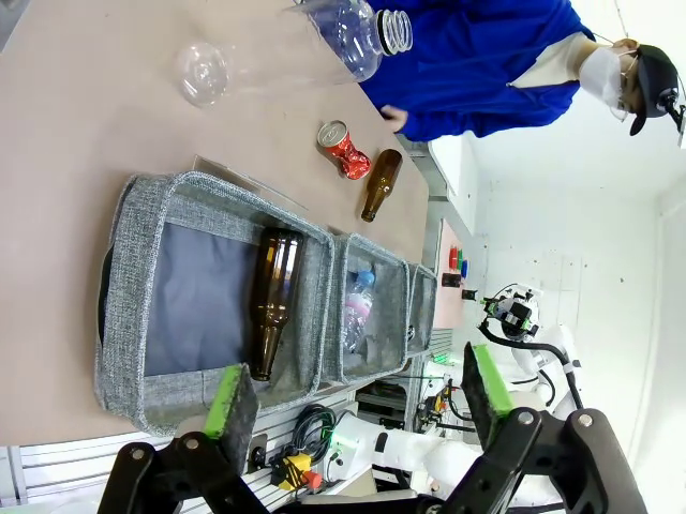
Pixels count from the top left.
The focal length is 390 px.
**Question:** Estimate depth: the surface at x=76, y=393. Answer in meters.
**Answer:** Estimated at 0.272 meters.

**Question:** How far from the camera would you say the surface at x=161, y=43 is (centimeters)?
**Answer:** Somewhere near 31.7 centimeters.

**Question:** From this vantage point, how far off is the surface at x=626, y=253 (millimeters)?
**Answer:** It's roughly 2734 millimeters from the lens.

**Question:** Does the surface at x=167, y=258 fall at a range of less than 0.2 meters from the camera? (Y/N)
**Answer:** N.

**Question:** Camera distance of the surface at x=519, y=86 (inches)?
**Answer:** Somewhere near 28.7 inches.

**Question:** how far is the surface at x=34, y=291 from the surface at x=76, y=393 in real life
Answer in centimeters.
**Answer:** ~9.9 centimeters

